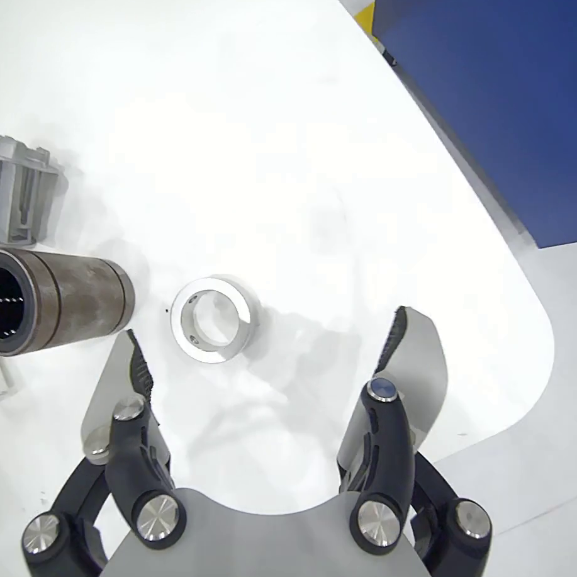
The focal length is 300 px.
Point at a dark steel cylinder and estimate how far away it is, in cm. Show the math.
Location: (60, 285)
Edges: (49, 253), (49, 347)
Size in pixels = 347 − 253 = 94 px
Physical size ≈ 4.6 cm
Depth = focal length × physical size ÷ size in pixels = 300 × 4.6 ÷ 94 = 14.7 cm
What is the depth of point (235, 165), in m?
0.176
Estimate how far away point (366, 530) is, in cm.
5.6
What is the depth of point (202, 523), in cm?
5.8
